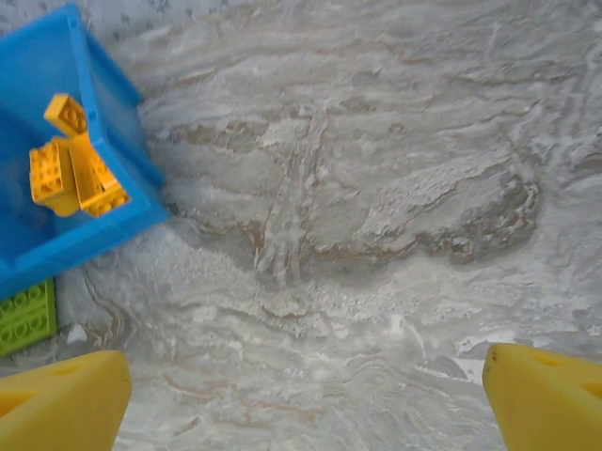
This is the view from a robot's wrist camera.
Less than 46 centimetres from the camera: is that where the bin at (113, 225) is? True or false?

True.

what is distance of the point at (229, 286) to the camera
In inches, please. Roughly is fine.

About 13 inches.

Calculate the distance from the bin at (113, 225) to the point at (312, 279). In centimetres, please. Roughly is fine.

About 19 centimetres.

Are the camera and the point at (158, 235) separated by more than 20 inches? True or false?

False.

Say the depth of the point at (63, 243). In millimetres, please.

About 332 millimetres.

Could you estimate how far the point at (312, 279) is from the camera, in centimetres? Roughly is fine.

About 33 centimetres.

